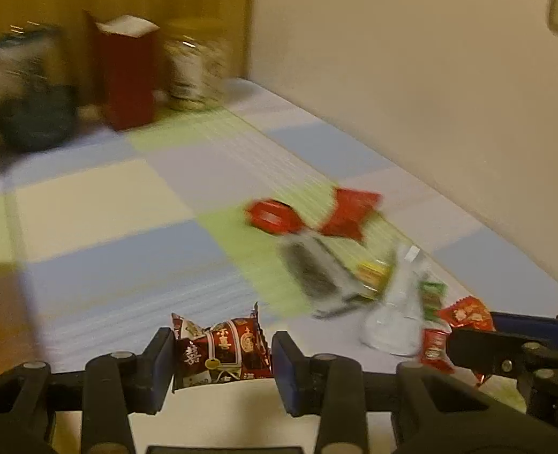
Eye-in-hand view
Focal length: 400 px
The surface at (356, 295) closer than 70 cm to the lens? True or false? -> True.
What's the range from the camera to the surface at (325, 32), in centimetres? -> Its depth is about 56 cm.
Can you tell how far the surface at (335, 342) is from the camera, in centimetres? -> Looks like 28 cm.
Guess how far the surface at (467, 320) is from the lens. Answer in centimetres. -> I'd estimate 18 cm.
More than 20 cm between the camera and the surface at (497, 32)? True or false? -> True.
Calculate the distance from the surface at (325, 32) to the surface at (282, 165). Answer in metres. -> It's about 0.24 m.
